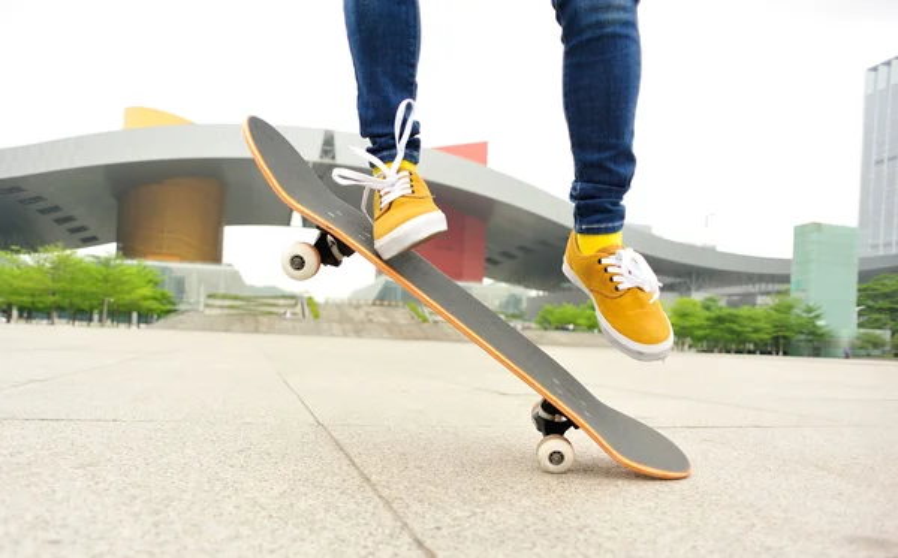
Along the viewing direction, how far away is the skateboard truck at x=553, y=437? Give it in millimeters. A rough figure will do. Return JSON.

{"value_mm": 1139}

